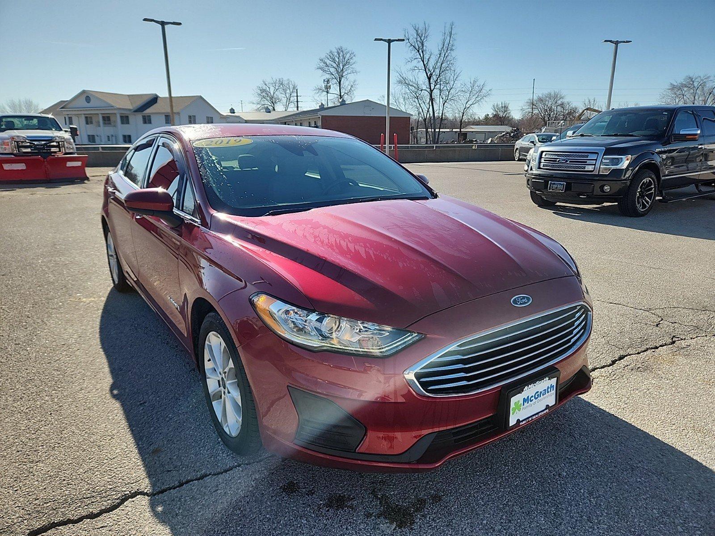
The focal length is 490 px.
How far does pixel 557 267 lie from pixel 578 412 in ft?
3.11

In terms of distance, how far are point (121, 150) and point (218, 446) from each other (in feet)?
81.4

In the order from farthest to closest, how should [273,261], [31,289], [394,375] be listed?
[31,289]
[273,261]
[394,375]

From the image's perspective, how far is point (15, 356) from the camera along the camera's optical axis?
3516 mm

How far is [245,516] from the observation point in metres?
2.06

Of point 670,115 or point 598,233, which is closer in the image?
point 598,233

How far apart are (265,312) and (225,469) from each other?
0.89m

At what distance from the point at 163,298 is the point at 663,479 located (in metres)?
2.95

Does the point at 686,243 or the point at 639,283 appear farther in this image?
the point at 686,243

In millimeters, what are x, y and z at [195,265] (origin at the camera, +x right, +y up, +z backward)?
(-854, 13, -2594)

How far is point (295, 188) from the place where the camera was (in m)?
3.14

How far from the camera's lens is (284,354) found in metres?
1.93

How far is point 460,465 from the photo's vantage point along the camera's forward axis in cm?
237

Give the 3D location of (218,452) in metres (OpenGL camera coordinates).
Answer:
(-0.70, -0.93, -2.48)

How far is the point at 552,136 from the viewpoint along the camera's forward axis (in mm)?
21891

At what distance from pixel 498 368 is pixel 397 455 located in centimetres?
54

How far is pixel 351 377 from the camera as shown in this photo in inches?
72.7

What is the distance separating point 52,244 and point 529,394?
705cm

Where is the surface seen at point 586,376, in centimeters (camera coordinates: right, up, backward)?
(115, -55, -246)

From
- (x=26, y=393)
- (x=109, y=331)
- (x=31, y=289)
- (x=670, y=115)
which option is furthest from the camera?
(x=670, y=115)

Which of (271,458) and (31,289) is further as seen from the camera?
(31,289)

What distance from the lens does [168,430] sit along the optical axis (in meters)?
2.67

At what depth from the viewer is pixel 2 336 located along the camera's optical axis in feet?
12.6
